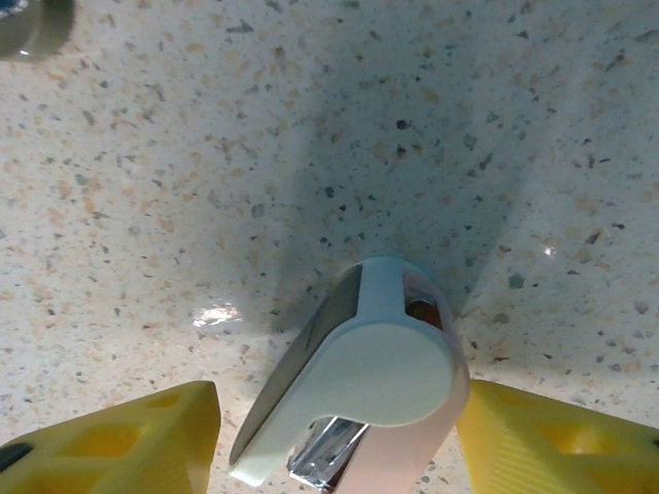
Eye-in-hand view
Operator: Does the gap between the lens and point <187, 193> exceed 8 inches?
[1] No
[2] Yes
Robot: [1]
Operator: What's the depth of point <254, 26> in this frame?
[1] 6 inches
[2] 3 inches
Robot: [2]
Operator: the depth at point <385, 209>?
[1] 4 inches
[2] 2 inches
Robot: [1]
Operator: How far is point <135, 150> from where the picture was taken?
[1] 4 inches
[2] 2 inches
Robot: [1]
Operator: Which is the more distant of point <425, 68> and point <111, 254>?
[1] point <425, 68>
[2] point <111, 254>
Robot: [2]
